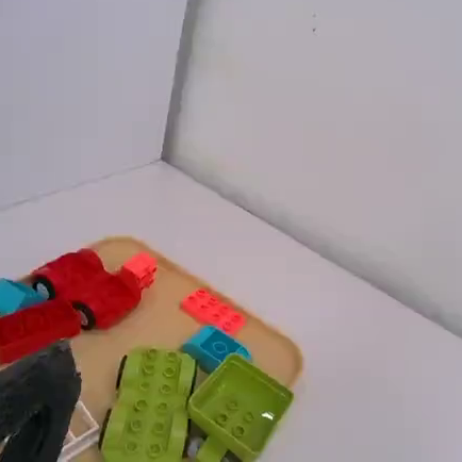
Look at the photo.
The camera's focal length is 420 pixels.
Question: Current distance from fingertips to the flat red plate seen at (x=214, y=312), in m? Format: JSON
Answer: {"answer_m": 0.356}

